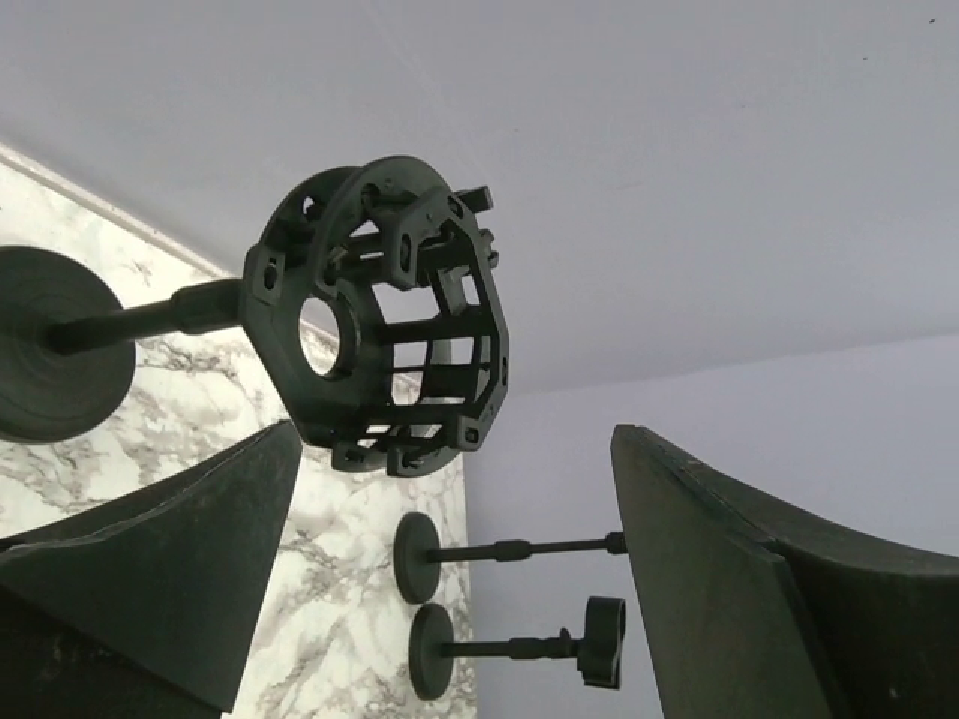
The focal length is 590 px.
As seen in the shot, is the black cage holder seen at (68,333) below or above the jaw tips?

Above.

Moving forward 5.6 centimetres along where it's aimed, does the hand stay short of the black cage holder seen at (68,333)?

Yes.

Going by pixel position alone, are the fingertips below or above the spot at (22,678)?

Above.

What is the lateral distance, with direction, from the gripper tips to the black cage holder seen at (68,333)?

Left 21.6 centimetres.

